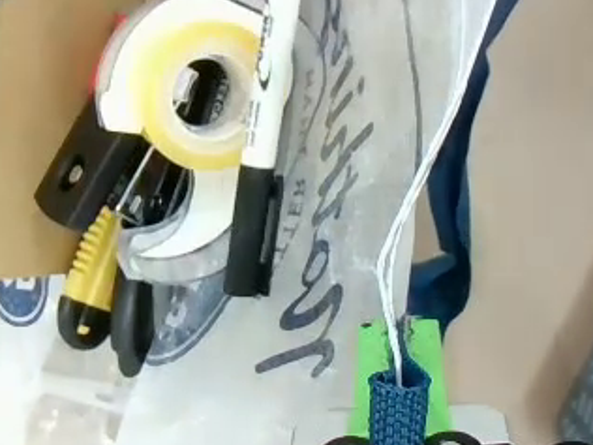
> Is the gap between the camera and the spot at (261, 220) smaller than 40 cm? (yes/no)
yes
